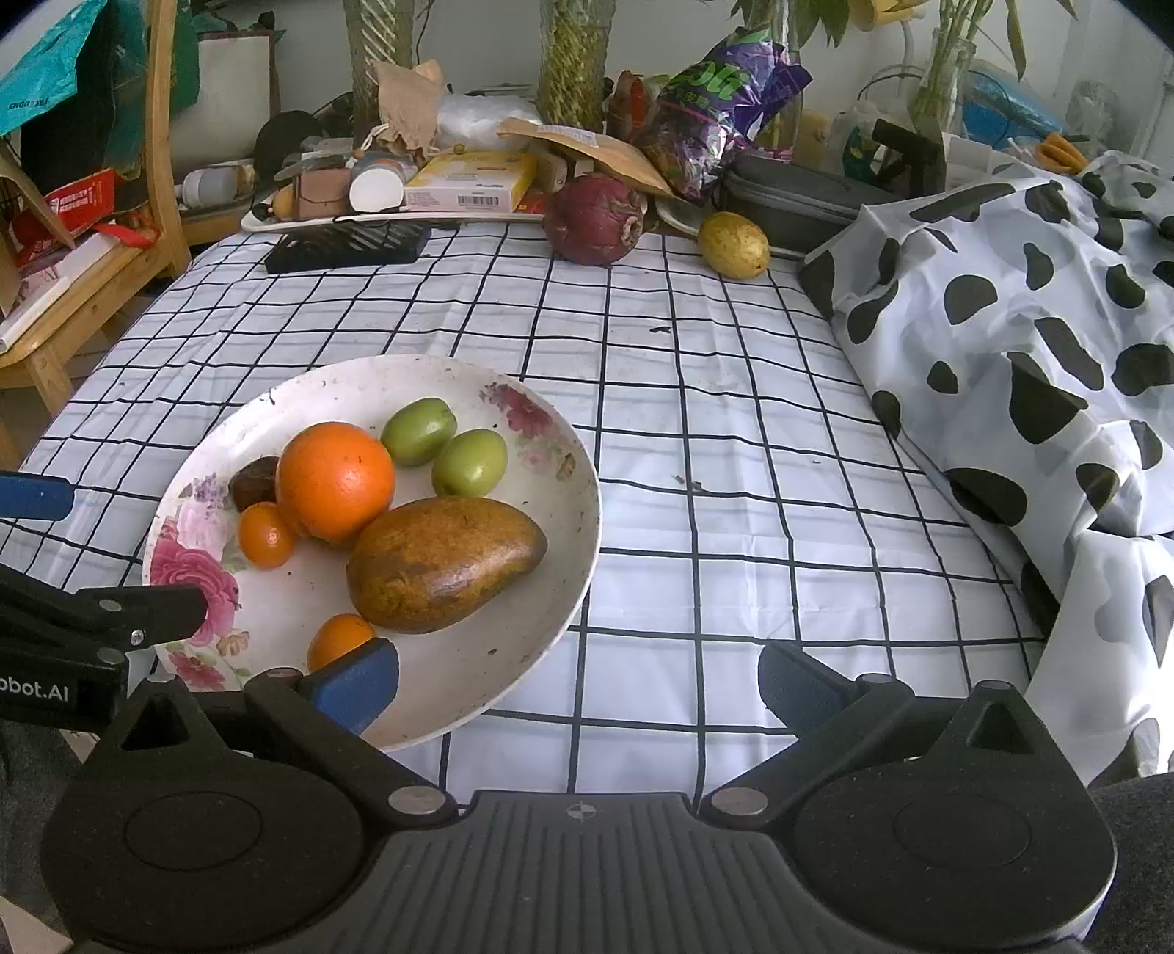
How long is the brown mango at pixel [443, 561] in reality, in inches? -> Approx. 2.8 in
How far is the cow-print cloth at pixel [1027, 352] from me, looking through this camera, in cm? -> Approx. 26.2 cm
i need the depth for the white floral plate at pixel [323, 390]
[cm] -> Approx. 26.3 cm
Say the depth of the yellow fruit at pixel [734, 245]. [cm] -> Approx. 38.7 cm
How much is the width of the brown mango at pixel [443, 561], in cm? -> Approx. 4.8 cm
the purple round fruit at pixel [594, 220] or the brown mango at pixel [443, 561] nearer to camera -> The brown mango
